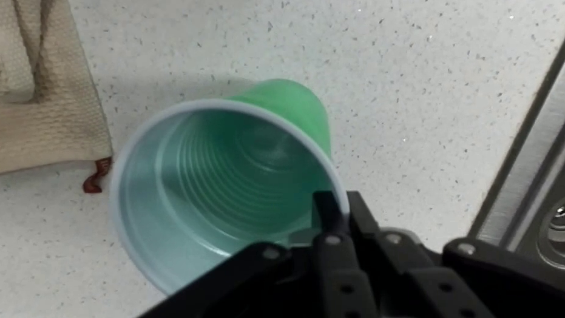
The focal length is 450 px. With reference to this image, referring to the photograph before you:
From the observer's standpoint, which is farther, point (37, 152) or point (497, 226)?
point (497, 226)

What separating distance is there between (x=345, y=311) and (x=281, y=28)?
0.224 metres

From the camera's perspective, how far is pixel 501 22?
29.1 centimetres

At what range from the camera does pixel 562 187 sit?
0.344 m

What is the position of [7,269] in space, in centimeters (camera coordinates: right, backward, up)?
(-22.4, -34.7, -9.0)

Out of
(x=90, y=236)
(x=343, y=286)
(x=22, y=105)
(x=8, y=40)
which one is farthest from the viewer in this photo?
(x=90, y=236)

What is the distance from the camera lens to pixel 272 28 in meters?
0.282

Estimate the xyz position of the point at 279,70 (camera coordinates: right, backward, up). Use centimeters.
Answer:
(-0.2, -29.4, 5.8)

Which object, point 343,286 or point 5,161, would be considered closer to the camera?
point 343,286

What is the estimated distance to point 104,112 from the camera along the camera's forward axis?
29.4cm

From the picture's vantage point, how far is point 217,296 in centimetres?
10.1

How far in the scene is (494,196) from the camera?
13.57 inches

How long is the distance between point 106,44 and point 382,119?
18.8cm

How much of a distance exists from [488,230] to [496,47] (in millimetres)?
143

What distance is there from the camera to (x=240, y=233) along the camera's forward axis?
0.703ft

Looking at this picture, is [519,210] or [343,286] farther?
[519,210]

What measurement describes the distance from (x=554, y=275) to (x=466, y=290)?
0.029 metres

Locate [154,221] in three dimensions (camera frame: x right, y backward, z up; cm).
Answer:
(-5.4, -18.3, -2.6)

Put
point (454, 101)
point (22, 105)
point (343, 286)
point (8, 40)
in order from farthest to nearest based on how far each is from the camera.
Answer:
point (454, 101) → point (22, 105) → point (8, 40) → point (343, 286)

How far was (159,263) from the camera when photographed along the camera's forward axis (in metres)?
0.177

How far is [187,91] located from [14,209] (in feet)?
0.534

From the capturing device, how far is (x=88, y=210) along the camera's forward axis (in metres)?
0.328

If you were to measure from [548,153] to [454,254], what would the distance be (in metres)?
0.258
